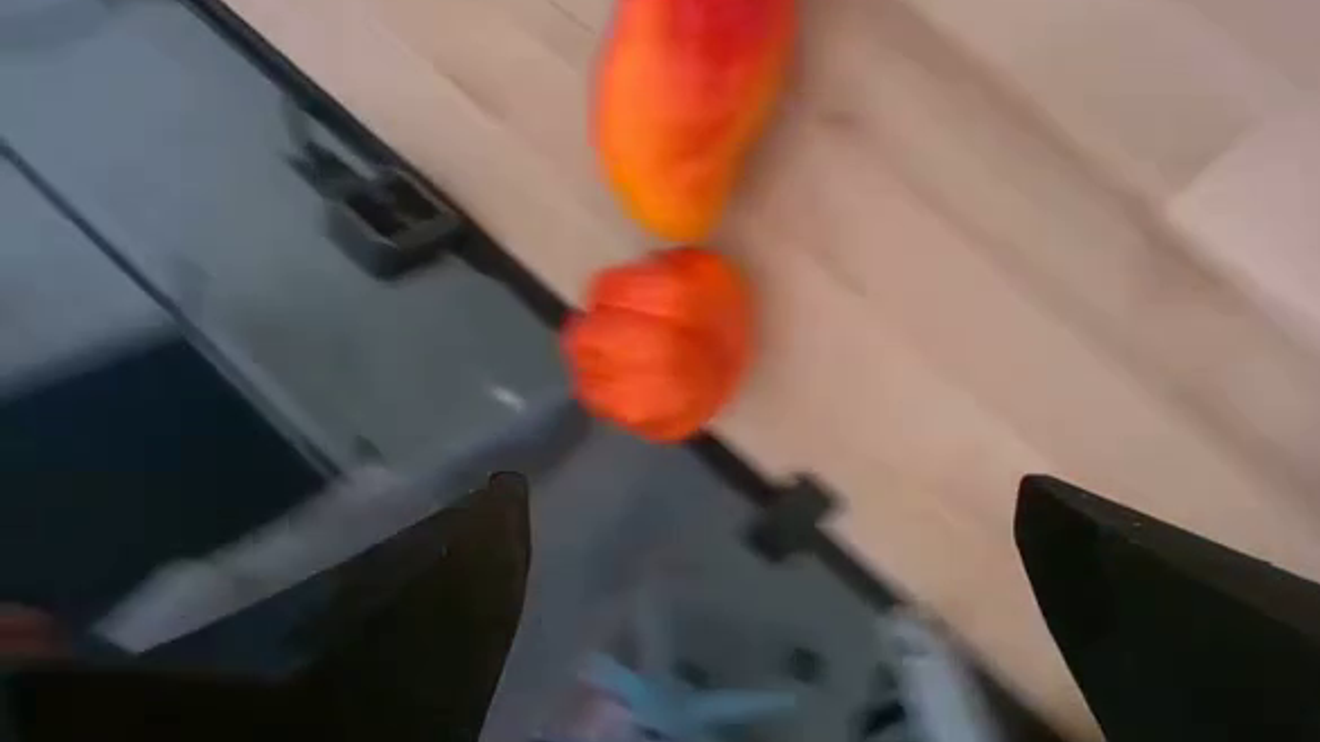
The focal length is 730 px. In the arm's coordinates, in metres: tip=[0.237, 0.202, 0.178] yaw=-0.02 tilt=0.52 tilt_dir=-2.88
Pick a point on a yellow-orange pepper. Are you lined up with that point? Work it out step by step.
Yellow-orange pepper: at (705, 19)
Where the gripper would land: (1006, 203)
Gap right in the image ≈ -0.090 m
Gap up in the image ≈ 0.058 m
Image right, in the arm's axes = (cos(yaw), sin(yaw)) = (cos(-0.02), sin(-0.02)) = (1.000, -0.020)
Image up, in the arm's axes = (-sin(yaw), cos(yaw)) = (0.020, 1.000)
Move = gap right * image right + gap up * image up = -0.090 * (1.000, -0.020) + 0.058 * (0.020, 1.000) = (-0.089, 0.060) m
Target = tip + move = (0.237, 0.202) + (-0.089, 0.060) = (0.148, 0.262) m
Distance to move = sqrt((-0.089)^2 + 0.060^2) = 0.107 m
Lined up (within 0.02 m)? 0.107 >= 0.02, so no
